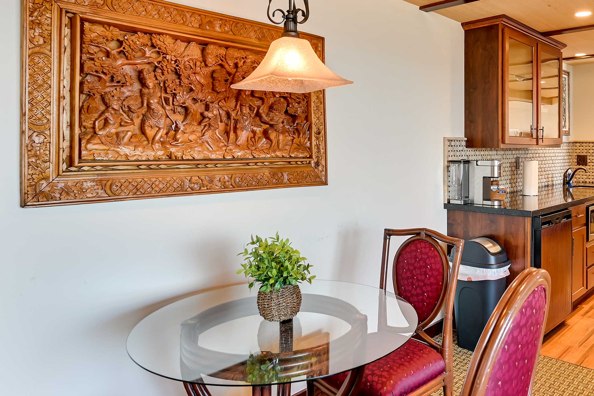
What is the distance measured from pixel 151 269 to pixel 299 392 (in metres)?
1.14

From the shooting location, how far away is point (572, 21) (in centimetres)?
338

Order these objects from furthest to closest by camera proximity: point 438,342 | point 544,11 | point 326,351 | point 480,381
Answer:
point 544,11 → point 438,342 → point 326,351 → point 480,381

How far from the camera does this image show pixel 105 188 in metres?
1.93

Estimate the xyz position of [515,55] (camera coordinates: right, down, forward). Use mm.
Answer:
(1795, -1161, 3523)

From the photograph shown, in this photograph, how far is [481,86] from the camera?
345 cm

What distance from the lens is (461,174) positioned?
140 inches

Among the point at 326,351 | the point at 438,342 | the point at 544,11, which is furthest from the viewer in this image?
the point at 544,11

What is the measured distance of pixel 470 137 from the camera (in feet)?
11.7

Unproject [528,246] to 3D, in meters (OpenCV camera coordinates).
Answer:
(1.63, 0.34, 3.10)

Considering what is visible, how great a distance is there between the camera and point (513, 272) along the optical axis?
322 centimetres

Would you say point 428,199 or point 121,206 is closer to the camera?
point 121,206

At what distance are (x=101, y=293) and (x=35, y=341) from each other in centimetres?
25

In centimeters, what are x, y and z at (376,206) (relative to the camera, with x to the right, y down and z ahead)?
(52, 5, 292)

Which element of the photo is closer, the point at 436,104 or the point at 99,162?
the point at 99,162

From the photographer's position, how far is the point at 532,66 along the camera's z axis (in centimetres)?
372

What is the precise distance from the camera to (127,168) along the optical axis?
198 cm

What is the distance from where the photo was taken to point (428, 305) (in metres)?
2.27

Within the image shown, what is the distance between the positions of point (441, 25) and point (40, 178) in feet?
9.16

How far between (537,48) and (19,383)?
406 cm

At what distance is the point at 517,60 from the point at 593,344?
2245 mm

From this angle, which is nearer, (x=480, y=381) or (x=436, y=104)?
(x=480, y=381)

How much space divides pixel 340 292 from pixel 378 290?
0.59ft
